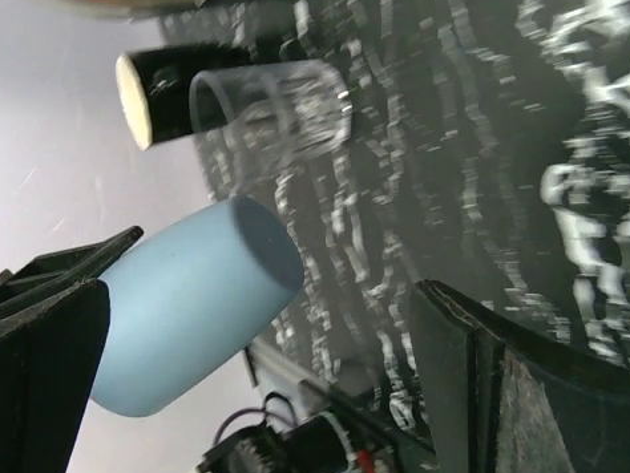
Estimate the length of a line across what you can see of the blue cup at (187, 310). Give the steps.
True span: about 6.6 cm
Edge pixels: (138, 245), (225, 361)
Span in pixels = sqrt((225 - 138)^2 + (361 - 245)^2) = 145 px
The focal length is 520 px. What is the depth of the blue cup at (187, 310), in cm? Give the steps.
Distance = focal length * true span / span in pixels = 520 * 6.6 / 145 = 23.7 cm
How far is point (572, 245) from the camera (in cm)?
23.7
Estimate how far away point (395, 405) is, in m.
0.445
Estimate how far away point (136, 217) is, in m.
0.755
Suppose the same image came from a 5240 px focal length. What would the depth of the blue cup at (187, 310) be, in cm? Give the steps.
Distance = focal length * true span / span in pixels = 5240 * 6.6 / 145 = 238.5 cm
